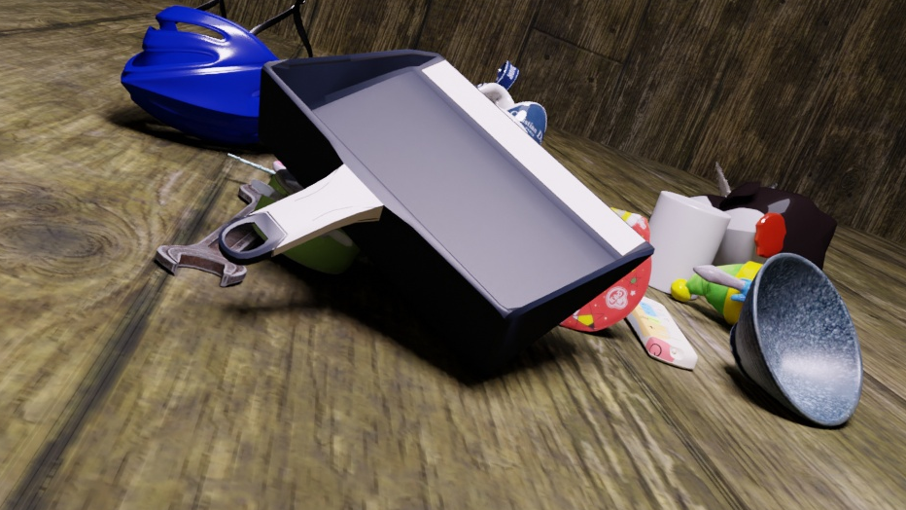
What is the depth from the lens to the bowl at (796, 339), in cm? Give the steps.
Opposite edges: (801, 256), (802, 417)
Actual size parallel to the image plane: about 12.8 cm
Size in pixels = sqrt((802 - 801)^2 + (417 - 256)^2) = 161 px
Focal length: about 890 px
Distance from the camera = focal length * actual size / size in pixels = 890 * 12.8 / 161 = 70.8 cm
